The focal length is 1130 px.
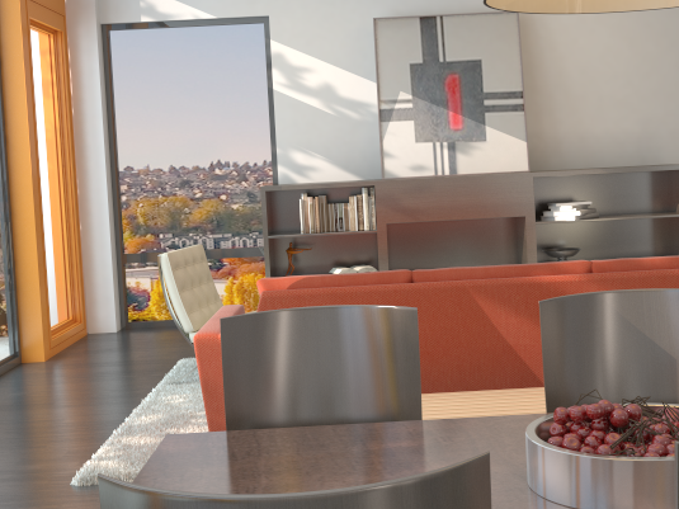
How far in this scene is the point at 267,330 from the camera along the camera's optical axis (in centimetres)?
279

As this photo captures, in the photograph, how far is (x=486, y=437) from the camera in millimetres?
2449

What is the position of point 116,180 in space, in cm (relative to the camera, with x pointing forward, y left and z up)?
(959, 188, 62)

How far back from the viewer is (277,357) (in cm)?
280

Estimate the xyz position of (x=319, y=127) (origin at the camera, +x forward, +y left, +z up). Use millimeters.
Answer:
(9469, 170, 1070)

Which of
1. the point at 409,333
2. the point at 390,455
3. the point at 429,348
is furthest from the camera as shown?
the point at 429,348

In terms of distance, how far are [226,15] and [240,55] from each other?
345mm

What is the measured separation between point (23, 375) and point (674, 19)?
5.91 metres

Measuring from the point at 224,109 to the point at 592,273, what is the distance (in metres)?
5.43

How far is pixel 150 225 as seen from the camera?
9.64 metres

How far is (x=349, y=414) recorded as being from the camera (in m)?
2.79

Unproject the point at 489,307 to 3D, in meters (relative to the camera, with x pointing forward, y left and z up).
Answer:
(4.70, -0.63, -0.22)

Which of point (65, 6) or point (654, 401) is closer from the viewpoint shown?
point (654, 401)

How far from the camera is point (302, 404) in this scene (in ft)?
9.19

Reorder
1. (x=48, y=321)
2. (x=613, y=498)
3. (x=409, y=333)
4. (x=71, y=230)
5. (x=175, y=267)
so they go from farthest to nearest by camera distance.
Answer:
(x=71, y=230), (x=48, y=321), (x=175, y=267), (x=409, y=333), (x=613, y=498)

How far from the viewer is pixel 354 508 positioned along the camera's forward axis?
4.08 ft

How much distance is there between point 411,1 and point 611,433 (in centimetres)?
774

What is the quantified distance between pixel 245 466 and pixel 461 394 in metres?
2.36

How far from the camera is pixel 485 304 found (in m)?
4.69

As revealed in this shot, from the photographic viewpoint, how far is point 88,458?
5345 mm

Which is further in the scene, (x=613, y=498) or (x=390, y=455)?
(x=390, y=455)

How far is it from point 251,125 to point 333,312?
22.6 feet
